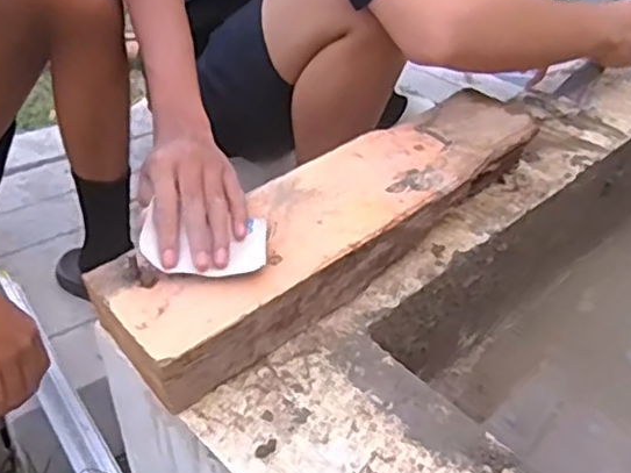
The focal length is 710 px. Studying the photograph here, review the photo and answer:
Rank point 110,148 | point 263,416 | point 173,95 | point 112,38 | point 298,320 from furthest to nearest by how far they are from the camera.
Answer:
point 110,148 → point 112,38 → point 173,95 → point 298,320 → point 263,416

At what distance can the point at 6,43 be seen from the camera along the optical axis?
0.802 metres

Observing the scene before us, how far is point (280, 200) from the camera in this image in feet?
2.089

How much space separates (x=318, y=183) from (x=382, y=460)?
0.265 m

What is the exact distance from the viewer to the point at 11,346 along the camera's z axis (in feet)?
1.945

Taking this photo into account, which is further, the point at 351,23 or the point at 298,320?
the point at 351,23

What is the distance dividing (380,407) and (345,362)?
0.051 metres

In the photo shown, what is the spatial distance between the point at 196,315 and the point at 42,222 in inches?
31.38

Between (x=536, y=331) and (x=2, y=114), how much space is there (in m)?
0.745

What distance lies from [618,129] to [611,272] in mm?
213

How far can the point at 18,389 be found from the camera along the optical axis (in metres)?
0.622

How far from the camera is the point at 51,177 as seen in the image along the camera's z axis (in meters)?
1.322

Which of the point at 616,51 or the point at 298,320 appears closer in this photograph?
the point at 298,320

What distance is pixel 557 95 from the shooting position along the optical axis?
0.920 metres

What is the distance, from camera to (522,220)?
73.8 centimetres

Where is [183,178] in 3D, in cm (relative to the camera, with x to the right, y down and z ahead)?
(-10.6, -4.6, 56.4)

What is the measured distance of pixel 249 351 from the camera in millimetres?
558

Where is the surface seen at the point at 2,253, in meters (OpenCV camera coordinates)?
(-0.504, 0.028, 1.139)

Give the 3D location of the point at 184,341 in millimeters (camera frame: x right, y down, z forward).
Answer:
(-94, 75, 505)

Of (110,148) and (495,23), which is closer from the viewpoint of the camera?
(495,23)

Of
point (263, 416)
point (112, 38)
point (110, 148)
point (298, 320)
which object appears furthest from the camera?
point (110, 148)

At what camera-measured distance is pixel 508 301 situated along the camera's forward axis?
85.0 cm

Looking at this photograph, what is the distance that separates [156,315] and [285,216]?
0.151 meters
